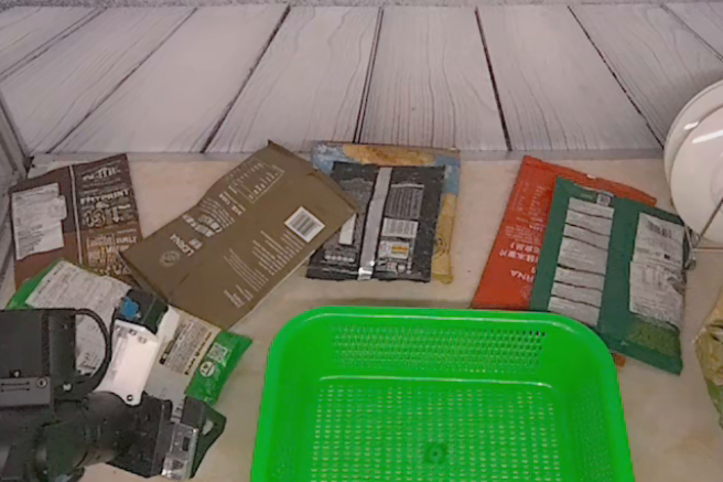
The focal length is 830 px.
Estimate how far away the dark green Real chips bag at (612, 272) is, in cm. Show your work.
Endpoints: (540, 252), (684, 293)
Actual size ≈ 18.8 cm
Size in the image = √((684 - 540)² + (293 - 252)²) = 150 px
Distance = focal length · actual size / size in the image = 830 · 18.8 / 150 = 104.0 cm
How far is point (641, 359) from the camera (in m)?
1.00
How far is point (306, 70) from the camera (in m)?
1.14
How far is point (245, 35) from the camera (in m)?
1.11
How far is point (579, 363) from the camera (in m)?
0.92
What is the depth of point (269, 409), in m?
0.87
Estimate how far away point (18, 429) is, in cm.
54.1
